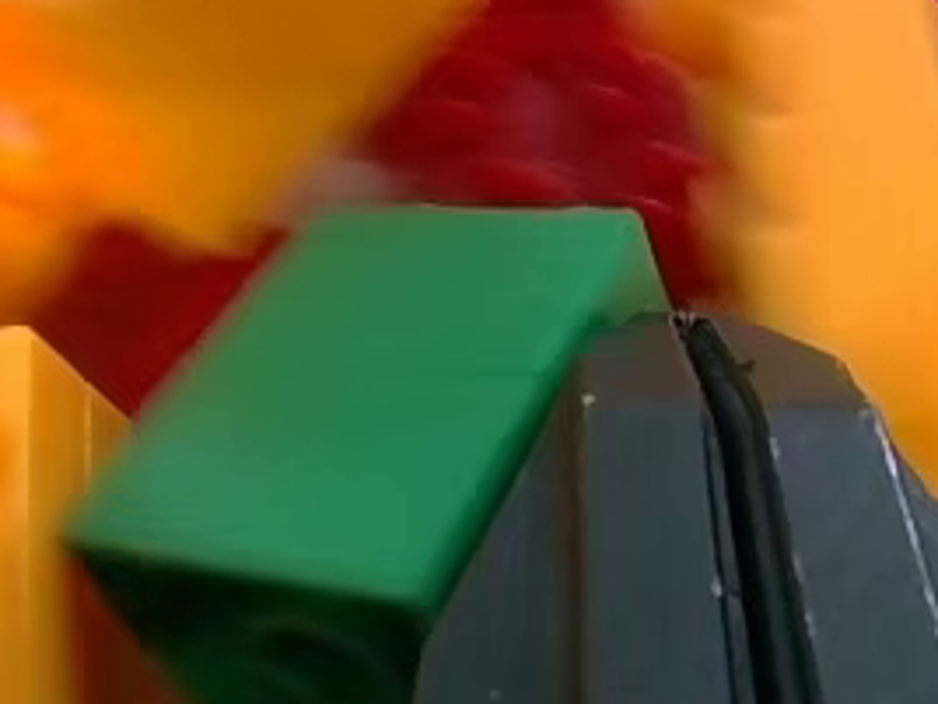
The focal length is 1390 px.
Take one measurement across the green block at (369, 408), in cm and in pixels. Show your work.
Real size ≈ 4.1 cm
Opposite edges: (191, 694), (494, 210)
Size in the image = √((494 − 191)² + (694 − 210)²) = 571 px
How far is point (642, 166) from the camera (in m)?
0.138
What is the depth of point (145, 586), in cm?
8.8
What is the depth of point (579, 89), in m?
0.146
